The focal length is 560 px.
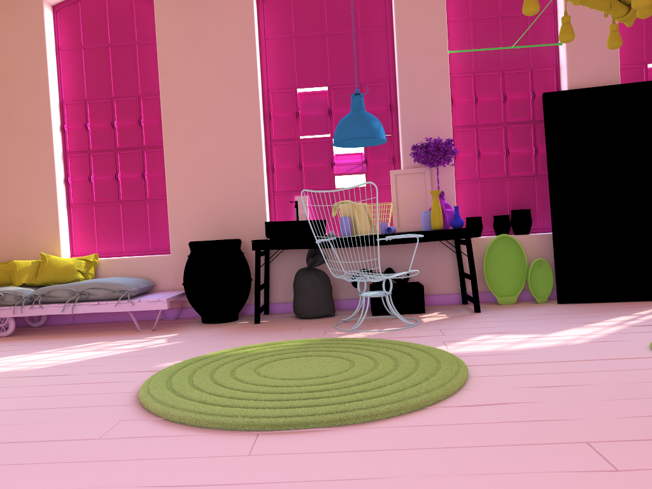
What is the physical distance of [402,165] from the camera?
6.11 meters

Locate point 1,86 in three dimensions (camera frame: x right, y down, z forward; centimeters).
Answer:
(-359, -182, 625)

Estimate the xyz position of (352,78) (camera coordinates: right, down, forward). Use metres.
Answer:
(0.29, -1.92, 6.29)

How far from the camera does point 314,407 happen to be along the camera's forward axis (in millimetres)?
2590

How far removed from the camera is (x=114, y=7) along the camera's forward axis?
6381 mm

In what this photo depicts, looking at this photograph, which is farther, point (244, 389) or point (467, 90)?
point (467, 90)

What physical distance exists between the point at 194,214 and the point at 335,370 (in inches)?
136

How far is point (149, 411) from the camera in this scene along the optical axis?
2862 millimetres

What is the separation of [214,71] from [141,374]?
3.69 meters

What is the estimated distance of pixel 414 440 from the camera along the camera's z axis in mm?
2260

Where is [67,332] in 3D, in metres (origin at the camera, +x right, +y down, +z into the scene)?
(-2.60, 0.82, 5.66)

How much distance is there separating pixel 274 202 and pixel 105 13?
287 cm

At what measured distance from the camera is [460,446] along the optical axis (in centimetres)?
217

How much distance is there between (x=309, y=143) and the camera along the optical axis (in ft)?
20.8

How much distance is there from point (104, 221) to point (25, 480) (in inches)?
188

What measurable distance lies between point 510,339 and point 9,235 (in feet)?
17.8

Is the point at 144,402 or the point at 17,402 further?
the point at 17,402

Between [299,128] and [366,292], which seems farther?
[299,128]

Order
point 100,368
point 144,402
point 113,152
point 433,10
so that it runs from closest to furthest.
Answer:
point 144,402 → point 100,368 → point 433,10 → point 113,152

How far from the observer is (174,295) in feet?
18.8

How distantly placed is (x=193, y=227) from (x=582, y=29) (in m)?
4.65

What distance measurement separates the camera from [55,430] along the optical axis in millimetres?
2640

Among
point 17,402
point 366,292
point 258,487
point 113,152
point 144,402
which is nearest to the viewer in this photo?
point 258,487
